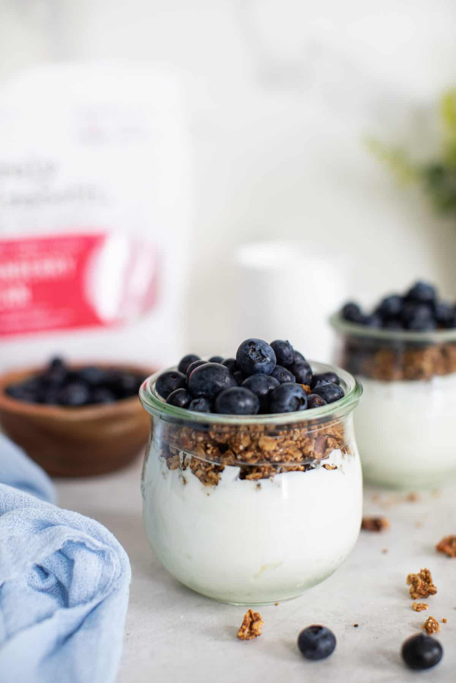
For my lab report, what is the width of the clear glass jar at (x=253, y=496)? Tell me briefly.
80 mm
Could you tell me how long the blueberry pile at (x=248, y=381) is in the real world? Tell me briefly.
Somewhere around 69 mm.
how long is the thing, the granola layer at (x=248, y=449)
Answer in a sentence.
That's around 70 mm.
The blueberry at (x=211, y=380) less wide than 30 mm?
Yes
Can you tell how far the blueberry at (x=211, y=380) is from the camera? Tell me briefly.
382 mm or so.
